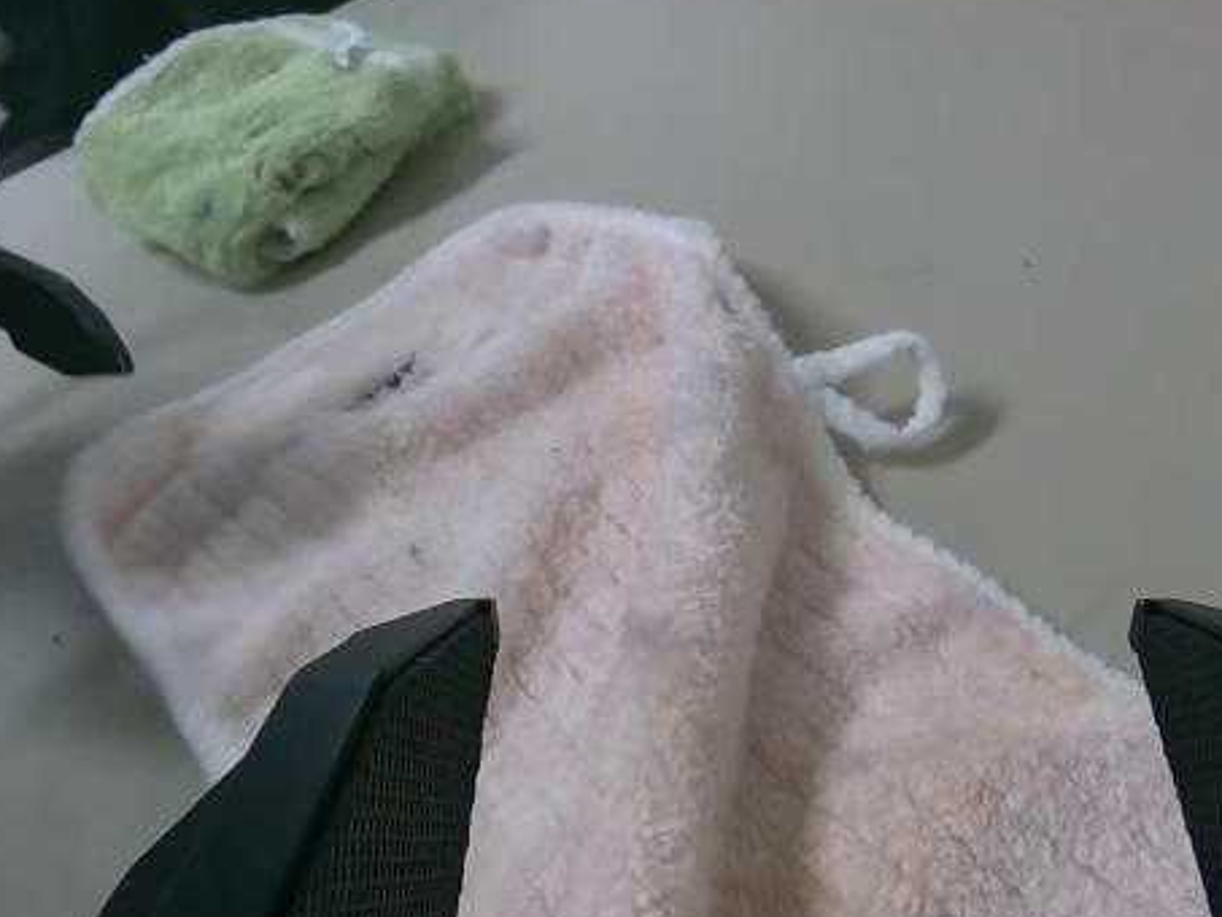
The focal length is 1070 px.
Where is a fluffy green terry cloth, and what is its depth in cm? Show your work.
Location: (246, 144)
Edge pixels: (142, 234), (367, 35)
Size in pixels = sqrt((367 - 142)^2 + (234 - 35)^2) = 300 px
Actual size: about 12.9 cm
Depth = focal length * actual size / size in pixels = 1070 * 12.9 / 300 = 46.0 cm
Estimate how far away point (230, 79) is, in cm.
46.9
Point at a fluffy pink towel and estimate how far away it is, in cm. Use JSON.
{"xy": [834, 888], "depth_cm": 19.7}
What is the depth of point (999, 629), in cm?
23.5
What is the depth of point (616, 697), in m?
0.212
